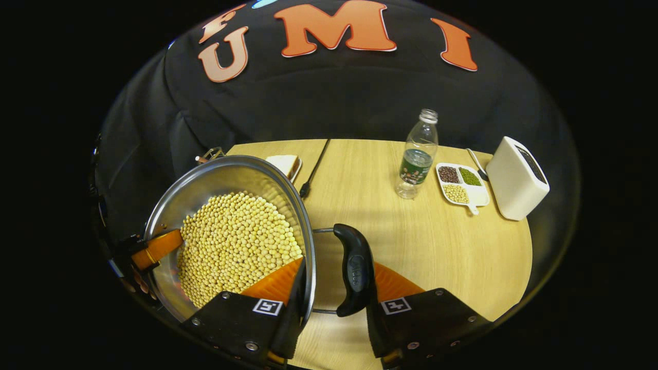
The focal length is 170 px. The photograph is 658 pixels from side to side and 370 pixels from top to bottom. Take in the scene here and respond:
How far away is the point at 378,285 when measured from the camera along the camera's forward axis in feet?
0.303

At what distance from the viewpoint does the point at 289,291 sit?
9.0 cm

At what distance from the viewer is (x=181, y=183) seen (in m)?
0.186

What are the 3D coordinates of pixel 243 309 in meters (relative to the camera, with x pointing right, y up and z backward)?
(-0.042, -0.063, -0.061)

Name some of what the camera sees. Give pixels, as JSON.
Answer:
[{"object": "white box", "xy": [517, 178]}, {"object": "water bottle", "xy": [417, 156]}, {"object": "counter", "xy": [437, 247]}, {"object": "divided dish", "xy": [461, 185]}, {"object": "outer handle", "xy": [353, 270]}]

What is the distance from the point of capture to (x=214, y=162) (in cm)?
19.2

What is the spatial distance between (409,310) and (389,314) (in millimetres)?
11

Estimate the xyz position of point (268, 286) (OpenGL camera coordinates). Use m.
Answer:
(-0.038, -0.064, -0.093)

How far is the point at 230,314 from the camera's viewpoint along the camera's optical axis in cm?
5.4

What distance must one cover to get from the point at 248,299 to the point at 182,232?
0.738ft

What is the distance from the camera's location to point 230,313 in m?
0.054

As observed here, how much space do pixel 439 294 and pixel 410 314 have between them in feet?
0.081

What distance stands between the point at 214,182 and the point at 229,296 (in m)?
0.202

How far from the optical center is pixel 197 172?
0.193 m

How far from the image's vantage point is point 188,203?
8.02 inches
